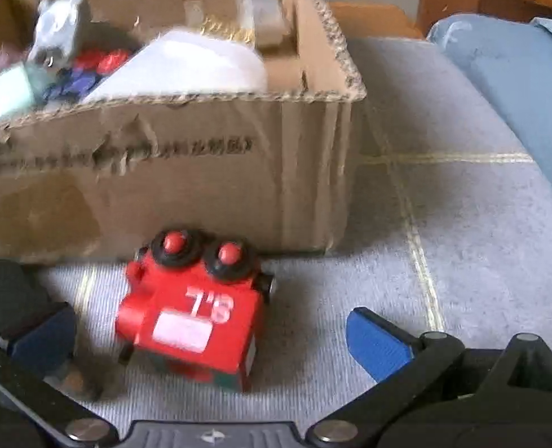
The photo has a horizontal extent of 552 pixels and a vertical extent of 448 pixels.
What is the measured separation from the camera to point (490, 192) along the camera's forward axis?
21.0 centimetres

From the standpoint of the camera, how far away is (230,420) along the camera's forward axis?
134 mm

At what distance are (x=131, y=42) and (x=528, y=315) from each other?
268mm

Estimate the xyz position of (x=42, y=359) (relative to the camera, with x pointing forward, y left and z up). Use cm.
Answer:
(9.5, 6.1, -3.7)

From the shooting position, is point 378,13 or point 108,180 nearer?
point 108,180

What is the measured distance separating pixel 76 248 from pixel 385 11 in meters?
0.373

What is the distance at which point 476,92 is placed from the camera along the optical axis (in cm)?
28.0

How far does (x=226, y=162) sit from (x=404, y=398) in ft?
0.299

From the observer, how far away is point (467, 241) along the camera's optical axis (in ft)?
0.618

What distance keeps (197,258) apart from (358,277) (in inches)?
2.75

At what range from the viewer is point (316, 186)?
144 millimetres

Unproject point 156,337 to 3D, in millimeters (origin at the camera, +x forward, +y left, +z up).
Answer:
(125, 37, -36)

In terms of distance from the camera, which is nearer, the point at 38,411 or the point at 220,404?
the point at 38,411

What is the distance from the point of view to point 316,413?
0.136m

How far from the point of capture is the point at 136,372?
0.144m

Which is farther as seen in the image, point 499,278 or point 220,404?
point 499,278

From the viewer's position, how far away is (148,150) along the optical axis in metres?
0.128

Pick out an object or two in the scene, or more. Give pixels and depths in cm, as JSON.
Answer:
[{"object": "cardboard box", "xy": [126, 185], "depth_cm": 13.8}, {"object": "red toy train", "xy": [197, 320], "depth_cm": 12.9}]
